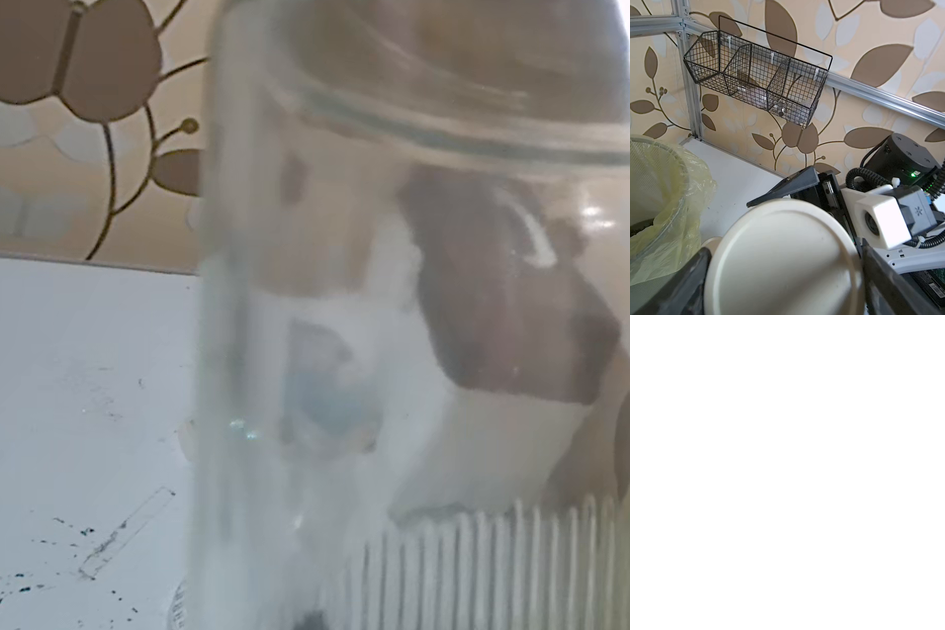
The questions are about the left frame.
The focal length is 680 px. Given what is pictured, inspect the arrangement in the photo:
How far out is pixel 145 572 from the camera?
574mm

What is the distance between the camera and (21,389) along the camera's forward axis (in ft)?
2.267

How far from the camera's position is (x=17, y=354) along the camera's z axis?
723 mm

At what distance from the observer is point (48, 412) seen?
68.0 cm

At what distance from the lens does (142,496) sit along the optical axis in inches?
24.67

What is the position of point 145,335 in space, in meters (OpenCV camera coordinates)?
(-0.150, 0.015, 0.791)

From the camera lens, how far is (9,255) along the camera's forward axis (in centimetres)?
90.3

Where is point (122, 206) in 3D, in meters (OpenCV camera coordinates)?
(-0.197, -0.118, 0.901)

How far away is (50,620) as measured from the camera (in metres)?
0.533

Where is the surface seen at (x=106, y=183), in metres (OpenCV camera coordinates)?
(-0.208, -0.139, 0.881)

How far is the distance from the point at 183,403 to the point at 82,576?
18.9 cm

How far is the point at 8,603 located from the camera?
539 millimetres

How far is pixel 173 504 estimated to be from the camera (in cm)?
62.9
